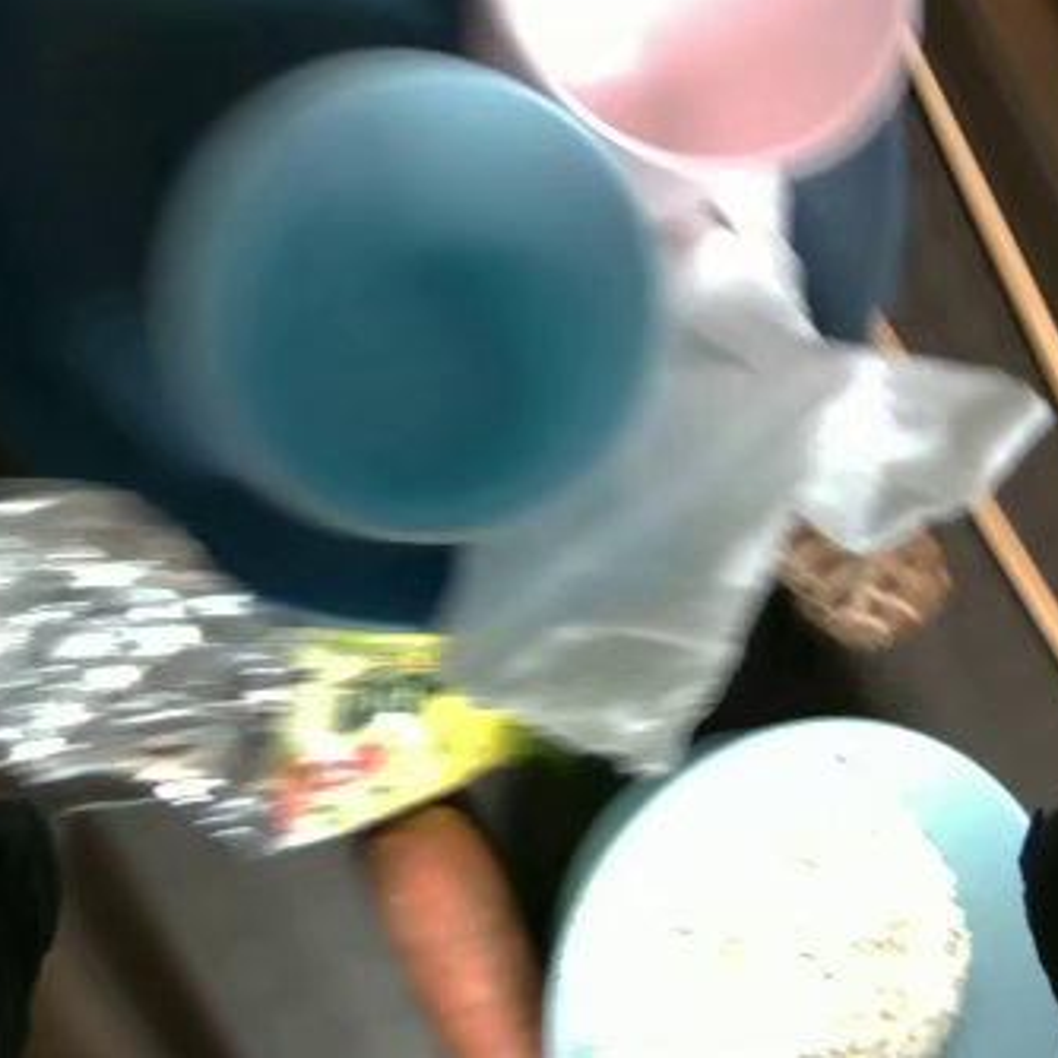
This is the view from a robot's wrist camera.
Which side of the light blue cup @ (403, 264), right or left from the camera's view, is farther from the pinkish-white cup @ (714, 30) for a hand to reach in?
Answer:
Left
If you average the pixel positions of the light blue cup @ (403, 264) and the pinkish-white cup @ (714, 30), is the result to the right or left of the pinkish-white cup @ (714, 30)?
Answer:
Left
